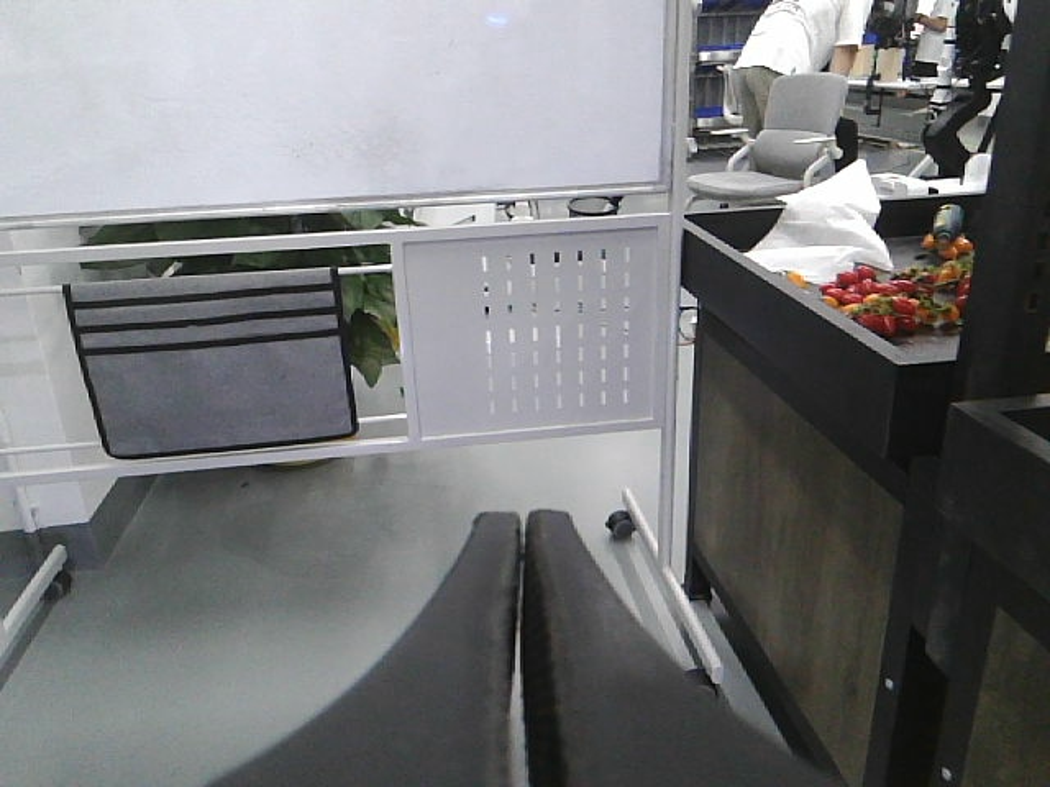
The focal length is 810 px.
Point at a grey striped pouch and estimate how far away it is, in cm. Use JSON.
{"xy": [227, 361], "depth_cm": 128.6}
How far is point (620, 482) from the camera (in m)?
2.068
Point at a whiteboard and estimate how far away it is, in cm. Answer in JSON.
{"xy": [143, 105], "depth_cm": 115.5}
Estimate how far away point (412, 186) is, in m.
1.239
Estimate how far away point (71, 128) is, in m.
1.154
